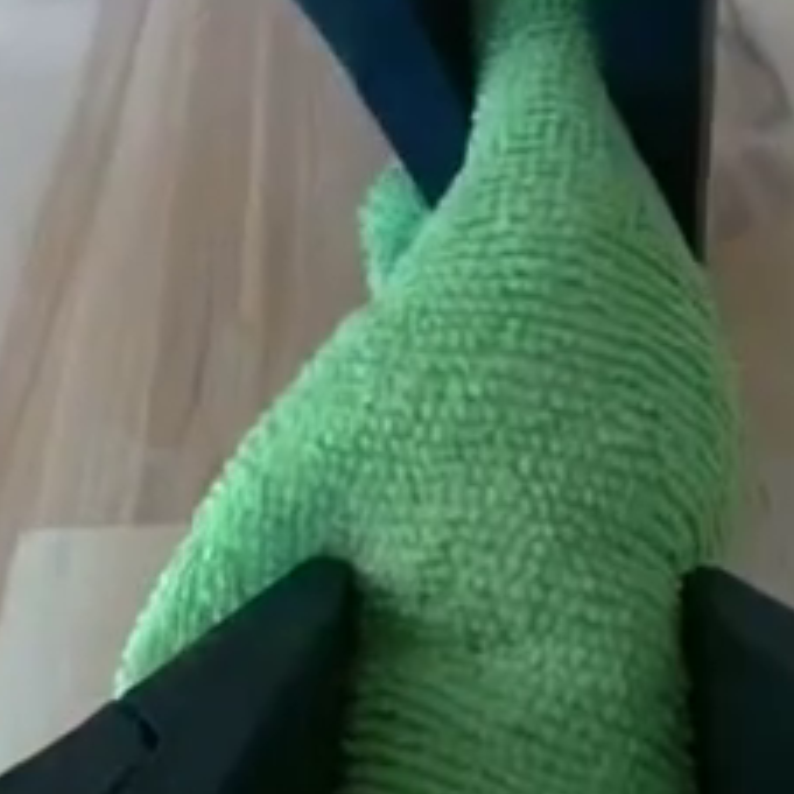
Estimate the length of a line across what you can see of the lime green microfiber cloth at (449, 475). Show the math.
Physical size ≈ 4.8 cm
Edge pixels: (229, 467), (729, 486)
Size in pixels = √((729 - 229)² + (486 - 467)²) = 500 px
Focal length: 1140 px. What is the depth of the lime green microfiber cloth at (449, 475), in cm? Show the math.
Depth = focal length × physical size / size in pixels = 1140 × 4.8 / 500 = 10.9 cm
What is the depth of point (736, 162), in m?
0.156
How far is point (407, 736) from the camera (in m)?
0.096
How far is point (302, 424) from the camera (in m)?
0.109
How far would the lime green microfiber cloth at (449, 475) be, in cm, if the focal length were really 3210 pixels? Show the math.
Depth = focal length × physical size / size in pixels = 3210 × 4.8 / 500 = 30.8 cm
